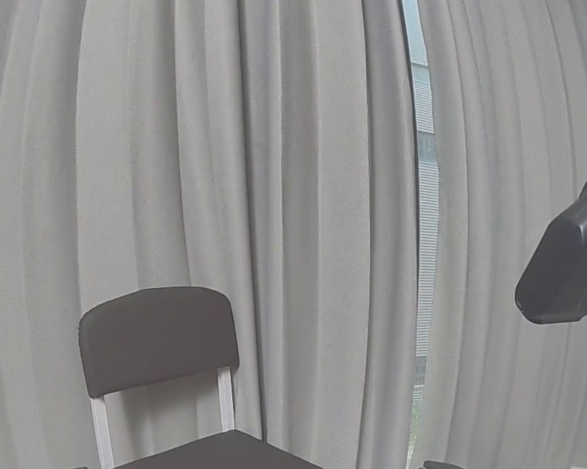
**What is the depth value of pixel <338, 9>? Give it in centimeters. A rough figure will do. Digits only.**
89

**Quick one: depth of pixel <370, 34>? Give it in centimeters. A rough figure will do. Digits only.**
89

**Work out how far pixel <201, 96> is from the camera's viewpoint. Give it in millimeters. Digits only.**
872

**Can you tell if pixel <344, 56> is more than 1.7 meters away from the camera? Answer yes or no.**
no

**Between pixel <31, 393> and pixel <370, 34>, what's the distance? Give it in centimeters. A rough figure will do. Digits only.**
123

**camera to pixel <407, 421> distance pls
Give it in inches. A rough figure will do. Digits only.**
32

